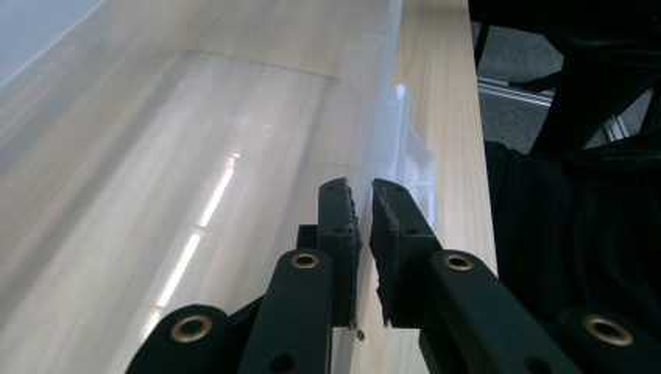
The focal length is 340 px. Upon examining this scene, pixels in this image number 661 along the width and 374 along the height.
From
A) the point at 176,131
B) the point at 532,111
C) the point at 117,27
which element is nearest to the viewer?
the point at 176,131

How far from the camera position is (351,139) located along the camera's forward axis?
254 millimetres

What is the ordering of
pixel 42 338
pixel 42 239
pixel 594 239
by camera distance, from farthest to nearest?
pixel 594 239 > pixel 42 239 > pixel 42 338

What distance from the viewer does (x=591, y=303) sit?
24.8 cm

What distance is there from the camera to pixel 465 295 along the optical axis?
6.1 cm

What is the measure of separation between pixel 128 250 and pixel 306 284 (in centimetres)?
17.3

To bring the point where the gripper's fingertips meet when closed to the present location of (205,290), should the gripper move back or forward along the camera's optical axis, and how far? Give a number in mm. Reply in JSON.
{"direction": "forward", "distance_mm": 73}

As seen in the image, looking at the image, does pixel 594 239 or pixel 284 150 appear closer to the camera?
pixel 284 150

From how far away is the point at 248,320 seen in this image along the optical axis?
0.214 feet

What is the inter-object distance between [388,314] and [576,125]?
466mm

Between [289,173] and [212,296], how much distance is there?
0.305 feet

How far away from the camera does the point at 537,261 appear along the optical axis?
0.924 feet

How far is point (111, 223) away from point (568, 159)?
41.9cm

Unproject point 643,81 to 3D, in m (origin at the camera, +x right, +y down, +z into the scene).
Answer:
(0.333, -0.111, 0.356)

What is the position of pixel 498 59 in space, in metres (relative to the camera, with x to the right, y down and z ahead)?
(0.689, -0.515, 1.369)

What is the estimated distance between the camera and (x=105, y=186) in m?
0.216

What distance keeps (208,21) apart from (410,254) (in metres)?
0.335

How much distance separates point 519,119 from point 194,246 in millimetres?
1278

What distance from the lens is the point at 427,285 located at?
0.236ft

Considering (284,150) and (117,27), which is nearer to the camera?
(284,150)

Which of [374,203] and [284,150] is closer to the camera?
[374,203]

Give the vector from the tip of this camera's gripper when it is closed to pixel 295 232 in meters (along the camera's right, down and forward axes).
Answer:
(-0.032, 0.022, 0.098)

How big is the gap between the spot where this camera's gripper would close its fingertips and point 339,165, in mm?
131

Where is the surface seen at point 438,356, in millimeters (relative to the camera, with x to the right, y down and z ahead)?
(22, 34, 68)

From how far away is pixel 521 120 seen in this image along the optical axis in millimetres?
1188

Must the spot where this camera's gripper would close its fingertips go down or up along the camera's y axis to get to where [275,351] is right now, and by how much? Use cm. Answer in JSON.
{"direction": "down", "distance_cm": 1.7}

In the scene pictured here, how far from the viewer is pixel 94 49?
290 millimetres
